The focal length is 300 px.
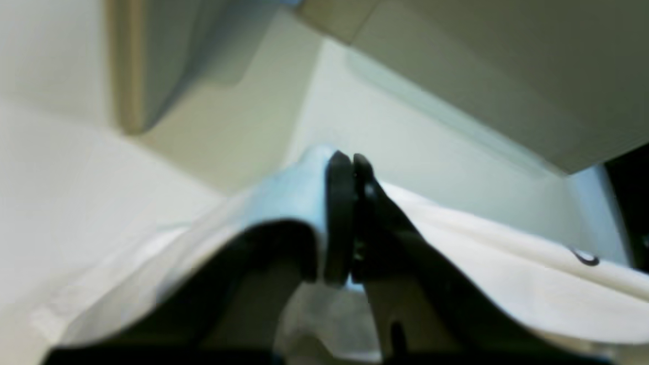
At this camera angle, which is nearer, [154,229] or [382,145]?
[154,229]

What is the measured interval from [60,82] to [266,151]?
19.6 cm

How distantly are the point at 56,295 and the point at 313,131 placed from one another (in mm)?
282

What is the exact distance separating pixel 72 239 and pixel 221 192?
120 mm

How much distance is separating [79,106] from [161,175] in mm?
97

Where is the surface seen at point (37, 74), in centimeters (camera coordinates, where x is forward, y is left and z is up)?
(28.2, 26.0, 9.9)

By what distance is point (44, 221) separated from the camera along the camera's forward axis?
24.1 centimetres

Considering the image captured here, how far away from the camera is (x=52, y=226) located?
0.242 metres

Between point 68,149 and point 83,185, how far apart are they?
36mm

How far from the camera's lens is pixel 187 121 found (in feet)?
1.058

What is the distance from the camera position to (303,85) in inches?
15.80

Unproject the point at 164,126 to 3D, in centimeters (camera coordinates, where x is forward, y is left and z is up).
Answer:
(31.1, 16.1, 5.6)

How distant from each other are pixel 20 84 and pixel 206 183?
0.177 meters

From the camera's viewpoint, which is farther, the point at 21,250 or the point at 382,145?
the point at 382,145

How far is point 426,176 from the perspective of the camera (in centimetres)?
43.3

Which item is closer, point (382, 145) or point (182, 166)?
point (182, 166)

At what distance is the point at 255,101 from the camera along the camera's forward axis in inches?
14.36

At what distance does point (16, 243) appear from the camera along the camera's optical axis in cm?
22.9

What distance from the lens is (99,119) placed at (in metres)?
0.288

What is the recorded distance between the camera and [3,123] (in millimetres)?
256

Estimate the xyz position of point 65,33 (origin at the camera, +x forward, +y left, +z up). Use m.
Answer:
(0.306, 0.255, 0.147)
